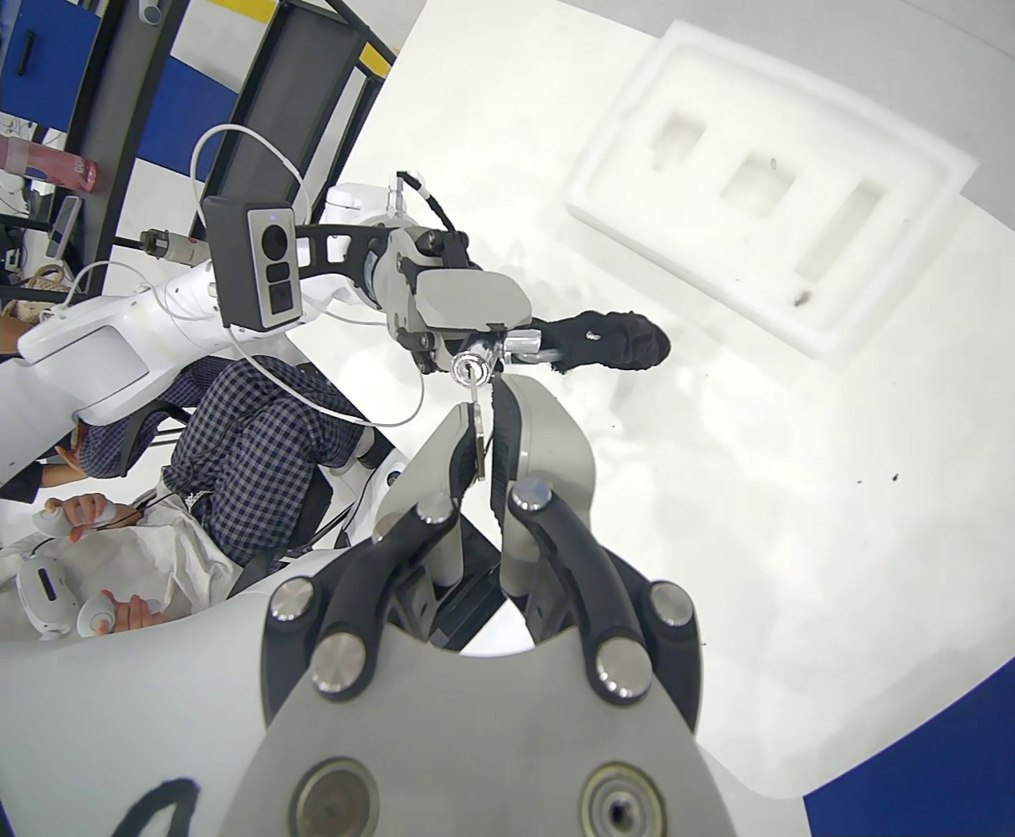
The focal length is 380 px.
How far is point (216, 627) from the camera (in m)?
0.353
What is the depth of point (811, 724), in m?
0.373
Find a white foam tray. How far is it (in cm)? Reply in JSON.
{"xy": [761, 183], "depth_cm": 33.7}
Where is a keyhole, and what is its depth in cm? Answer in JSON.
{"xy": [468, 366], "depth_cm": 17.1}
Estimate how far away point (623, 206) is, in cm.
38.3
